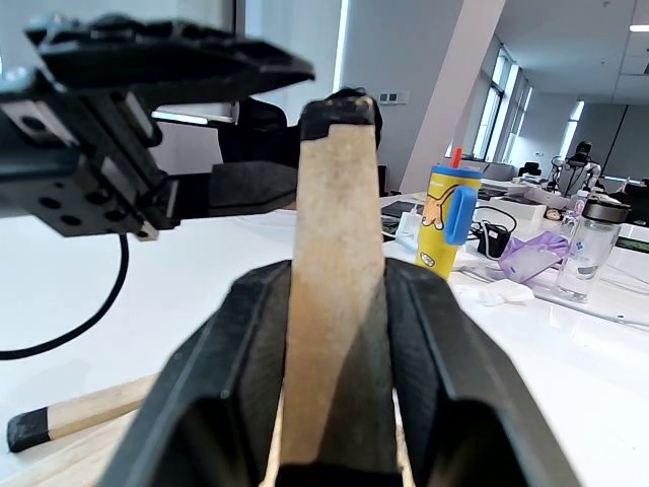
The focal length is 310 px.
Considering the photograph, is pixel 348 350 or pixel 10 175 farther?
pixel 10 175

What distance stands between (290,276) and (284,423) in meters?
0.036

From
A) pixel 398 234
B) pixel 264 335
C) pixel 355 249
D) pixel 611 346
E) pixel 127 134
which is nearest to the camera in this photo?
pixel 264 335

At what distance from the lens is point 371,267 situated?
0.085 metres

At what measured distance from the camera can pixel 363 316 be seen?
80 mm

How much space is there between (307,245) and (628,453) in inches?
14.23

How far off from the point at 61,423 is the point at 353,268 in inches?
10.52

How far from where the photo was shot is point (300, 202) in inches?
3.77

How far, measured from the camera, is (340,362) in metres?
0.076

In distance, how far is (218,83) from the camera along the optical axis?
4.06 inches

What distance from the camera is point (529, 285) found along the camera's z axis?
58.3cm

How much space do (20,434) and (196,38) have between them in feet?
0.899

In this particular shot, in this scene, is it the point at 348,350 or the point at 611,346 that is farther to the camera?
the point at 611,346

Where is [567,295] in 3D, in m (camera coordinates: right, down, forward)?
(0.443, 0.068, 0.572)

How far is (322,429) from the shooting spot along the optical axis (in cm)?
7.1

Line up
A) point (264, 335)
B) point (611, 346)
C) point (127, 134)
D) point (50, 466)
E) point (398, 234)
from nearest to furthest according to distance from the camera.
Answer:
point (264, 335) < point (127, 134) < point (50, 466) < point (611, 346) < point (398, 234)

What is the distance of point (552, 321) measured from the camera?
487 millimetres

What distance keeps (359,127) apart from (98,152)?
0.104 m

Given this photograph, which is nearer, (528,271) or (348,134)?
(348,134)

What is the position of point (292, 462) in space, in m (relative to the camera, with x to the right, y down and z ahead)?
(-0.008, 0.046, 0.070)

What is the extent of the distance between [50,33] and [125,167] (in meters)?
0.052

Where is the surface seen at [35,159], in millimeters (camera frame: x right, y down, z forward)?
(-108, -37, 113)

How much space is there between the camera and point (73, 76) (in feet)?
0.325
